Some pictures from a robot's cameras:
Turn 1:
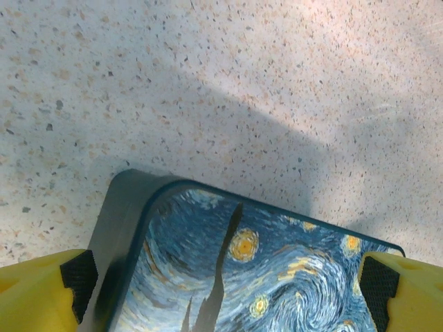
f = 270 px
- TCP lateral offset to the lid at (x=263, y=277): 15 mm right
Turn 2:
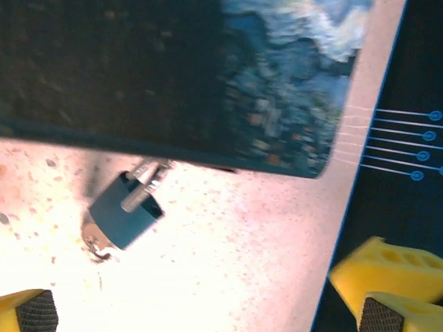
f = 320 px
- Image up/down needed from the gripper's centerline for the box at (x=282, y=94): up
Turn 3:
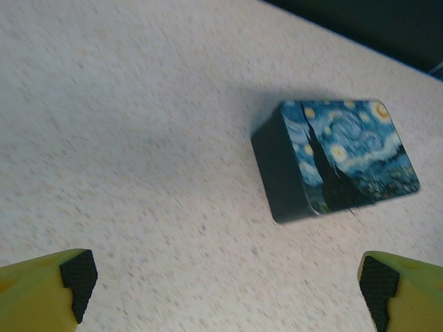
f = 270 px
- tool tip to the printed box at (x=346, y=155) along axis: 206 mm
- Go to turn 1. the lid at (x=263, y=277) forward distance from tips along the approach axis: 7 mm
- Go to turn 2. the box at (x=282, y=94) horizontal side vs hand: right
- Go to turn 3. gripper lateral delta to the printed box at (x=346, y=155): 134 mm right
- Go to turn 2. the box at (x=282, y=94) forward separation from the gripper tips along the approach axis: 35 mm
